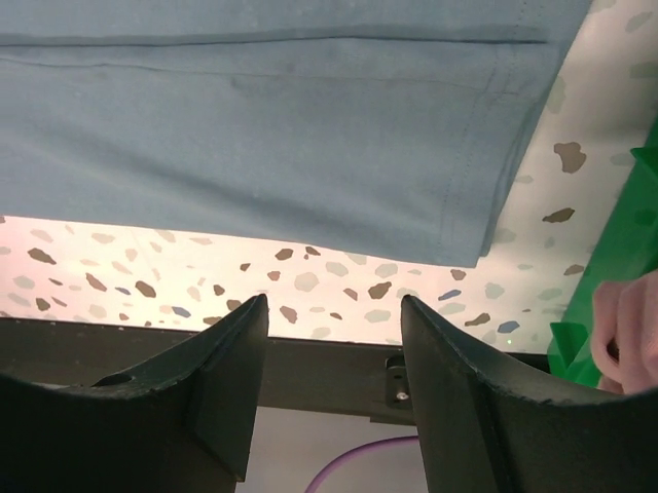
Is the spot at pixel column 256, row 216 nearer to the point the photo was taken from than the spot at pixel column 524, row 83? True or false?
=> False
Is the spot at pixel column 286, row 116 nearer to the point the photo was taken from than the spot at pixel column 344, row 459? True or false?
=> True
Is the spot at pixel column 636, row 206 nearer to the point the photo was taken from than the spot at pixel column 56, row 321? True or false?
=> True
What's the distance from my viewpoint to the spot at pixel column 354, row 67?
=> About 17.5 centimetres
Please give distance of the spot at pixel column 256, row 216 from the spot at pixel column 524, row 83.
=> About 15.5 centimetres
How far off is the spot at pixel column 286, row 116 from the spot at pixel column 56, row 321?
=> About 30.5 centimetres
